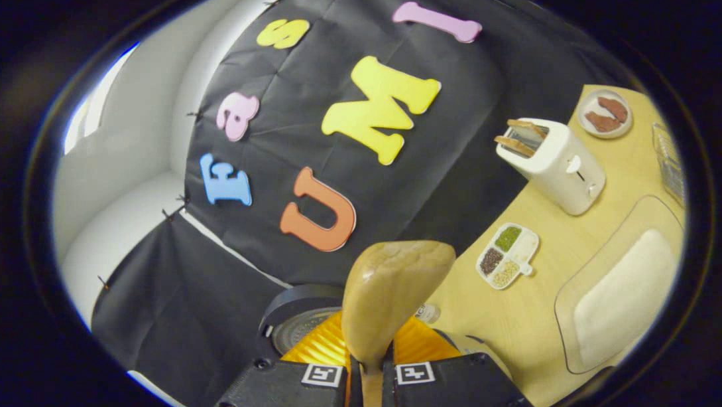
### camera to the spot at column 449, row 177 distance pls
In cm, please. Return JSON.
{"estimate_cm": 61.5}

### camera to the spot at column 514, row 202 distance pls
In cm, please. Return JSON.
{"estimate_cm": 49.5}

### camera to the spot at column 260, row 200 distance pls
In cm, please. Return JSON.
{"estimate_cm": 78.9}

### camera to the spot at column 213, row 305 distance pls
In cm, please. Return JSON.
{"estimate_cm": 78.9}

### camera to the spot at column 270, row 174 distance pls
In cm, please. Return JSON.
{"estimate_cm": 76.8}

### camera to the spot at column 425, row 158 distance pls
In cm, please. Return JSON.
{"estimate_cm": 62.7}

